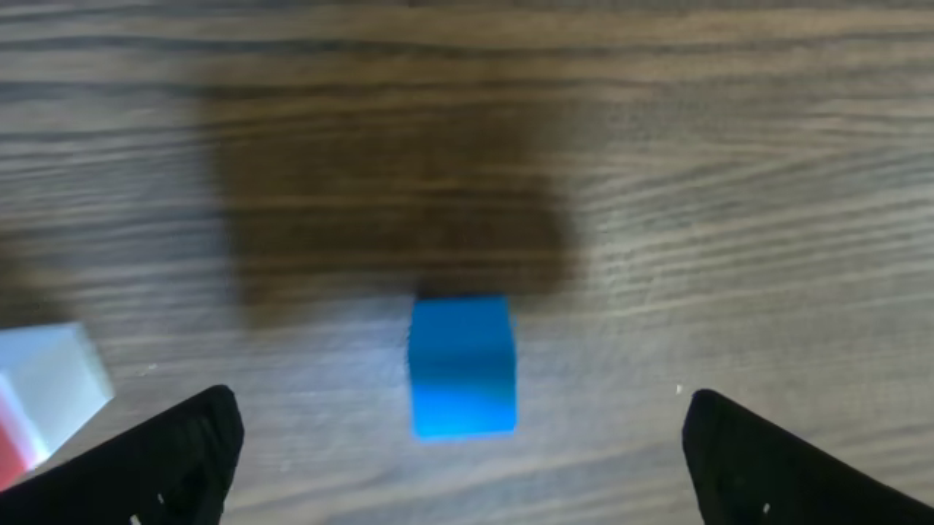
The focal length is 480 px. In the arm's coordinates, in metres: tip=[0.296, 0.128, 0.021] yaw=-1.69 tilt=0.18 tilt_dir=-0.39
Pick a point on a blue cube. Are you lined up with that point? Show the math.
Blue cube: at (463, 363)
Spot straight below the gripper: (464, 378)
Gap right in the image ≈ 0.000 m
Gap up in the image ≈ 0.004 m
Image right, in the arm's axes = (cos(yaw), sin(yaw)) = (cos(-1.69), sin(-1.69)) = (-0.119, -0.993)
Image up, in the arm's axes = (-sin(yaw), cos(yaw)) = (0.993, -0.119)
Move = gap right * image right + gap up * image up = 0.000 * (-0.119, -0.993) + 0.004 * (0.993, -0.119) = (0.004, 0.000) m
New position = tip + move = (0.296, 0.128) + (0.004, 0.000) = (0.300, 0.128) m
Distance to move = sqrt(0.004^2 + 0.000^2) = 0.004 m
Lined up (within 0.02 m)? 0.004 < 0.02, so yes
